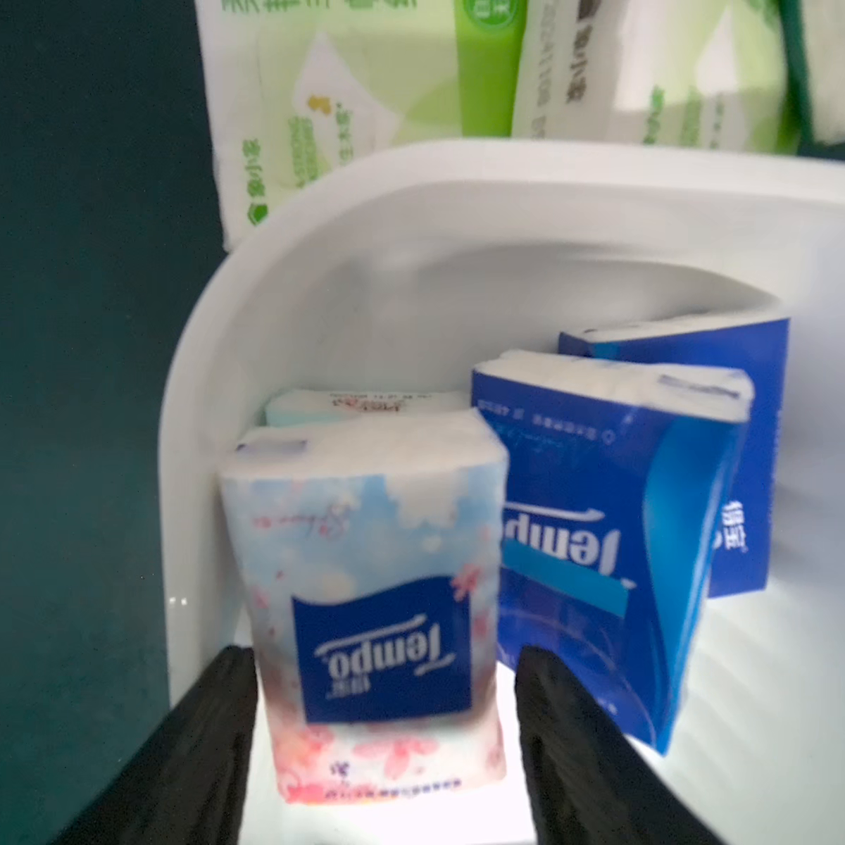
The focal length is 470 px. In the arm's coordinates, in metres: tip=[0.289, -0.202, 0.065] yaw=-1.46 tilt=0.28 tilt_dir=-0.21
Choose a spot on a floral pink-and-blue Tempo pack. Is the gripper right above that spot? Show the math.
Floral pink-and-blue Tempo pack: pixel (362, 571)
Spot straight below the gripper: (390, 679)
Gap right in the picture ≈ -0.005 m
Gap up in the picture ≈ 0.026 m
Picture right, in the arm's axes = (cos(yaw), sin(yaw)) = (cos(-1.46), sin(-1.46)) = (0.111, -0.994)
Picture up, in the arm's axes = (-sin(yaw), cos(yaw)) = (0.994, 0.111)
Move = gap right * picture right + gap up * picture up = -0.005 * (0.111, -0.994) + 0.026 * (0.994, 0.111) = (0.025, 0.008) m
Target = tip + move = (0.289, -0.202) + (0.025, 0.008) = (0.314, -0.194) m
Length of the move = sqrt(0.025^2 + 0.008^2) = 0.026 m
Lined up (within 0.02 m)? 0.026 >= 0.02, so no
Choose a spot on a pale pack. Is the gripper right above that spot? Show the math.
Pale pack: pixel (362, 402)
Spot straight below the gripper: (390, 679)
Gap right in the picture ≈ -0.005 m
Gap up in the picture ≈ 0.049 m
Picture right, in the arm's axes = (cos(yaw), sin(yaw)) = (cos(-1.46), sin(-1.46)) = (0.111, -0.994)
Picture up, in the arm's axes = (-sin(yaw), cos(yaw)) = (0.994, 0.111)
Move = gap right * picture right + gap up * picture up = -0.005 * (0.111, -0.994) + 0.049 * (0.994, 0.111) = (0.048, 0.010) m
Target = tip + move = (0.289, -0.202) + (0.048, 0.010) = (0.337, -0.192) m
Length of the move = sqrt(0.048^2 + 0.010^2) = 0.049 m
Lined up (within 0.02 m)? 0.049 >= 0.02, so no
